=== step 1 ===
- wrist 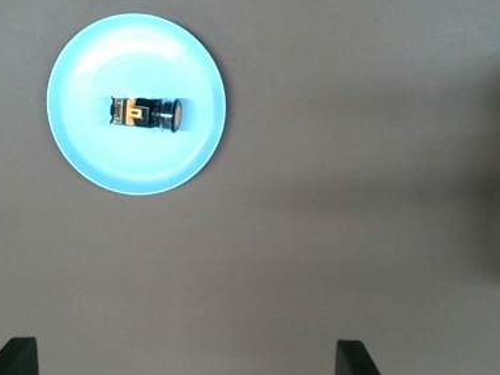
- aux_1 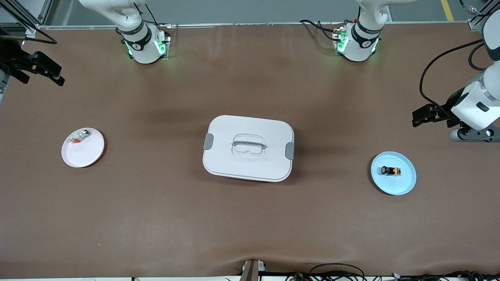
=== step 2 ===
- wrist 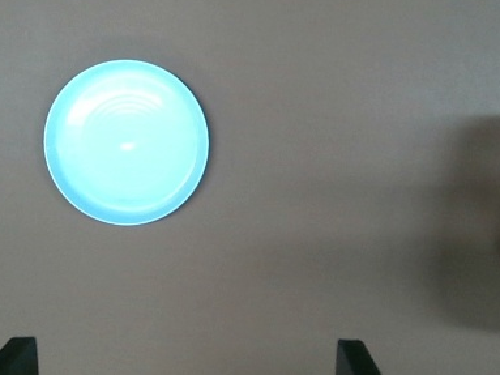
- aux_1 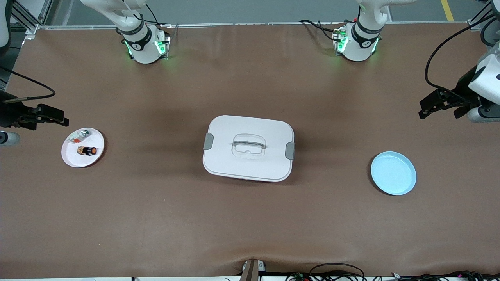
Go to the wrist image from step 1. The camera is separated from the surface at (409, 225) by 22.4 inches.
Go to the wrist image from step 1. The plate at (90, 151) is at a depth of 21.1 inches.
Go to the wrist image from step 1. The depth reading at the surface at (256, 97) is 20.9 inches.
